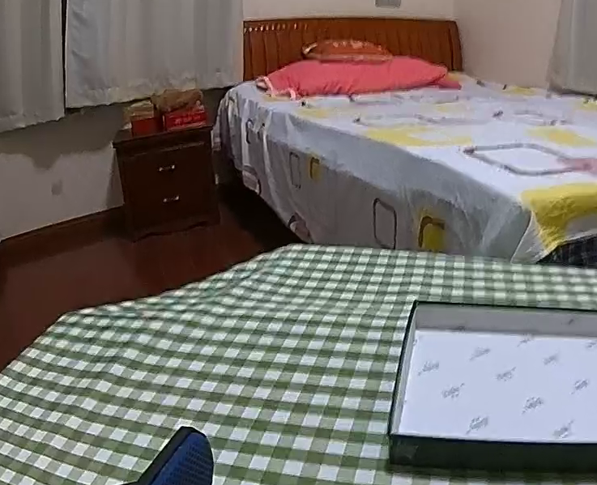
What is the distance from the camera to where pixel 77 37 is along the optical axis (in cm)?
209.2

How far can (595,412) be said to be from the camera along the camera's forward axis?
36.9 centimetres

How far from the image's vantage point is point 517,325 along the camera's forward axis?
0.50 m

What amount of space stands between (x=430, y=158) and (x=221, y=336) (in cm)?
57.5

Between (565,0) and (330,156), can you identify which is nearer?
(330,156)

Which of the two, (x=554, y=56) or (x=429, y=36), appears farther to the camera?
(x=429, y=36)

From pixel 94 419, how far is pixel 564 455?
42.5 cm

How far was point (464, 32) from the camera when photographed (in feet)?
9.37

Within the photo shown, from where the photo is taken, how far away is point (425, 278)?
2.253 feet

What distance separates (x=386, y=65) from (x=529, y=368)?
2.17 metres

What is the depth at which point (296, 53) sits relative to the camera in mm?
2600

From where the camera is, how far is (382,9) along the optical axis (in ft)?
9.06

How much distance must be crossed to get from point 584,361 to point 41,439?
55.7 centimetres

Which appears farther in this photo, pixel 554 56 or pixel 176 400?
pixel 554 56

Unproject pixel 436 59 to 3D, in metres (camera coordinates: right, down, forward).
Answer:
(0.806, -1.162, 2.901)

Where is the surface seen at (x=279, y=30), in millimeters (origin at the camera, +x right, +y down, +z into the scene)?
(-147, -1135, 2530)

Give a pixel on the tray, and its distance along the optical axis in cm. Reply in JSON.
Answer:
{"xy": [582, 454], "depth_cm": 30.5}

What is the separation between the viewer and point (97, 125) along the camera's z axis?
2.38 meters
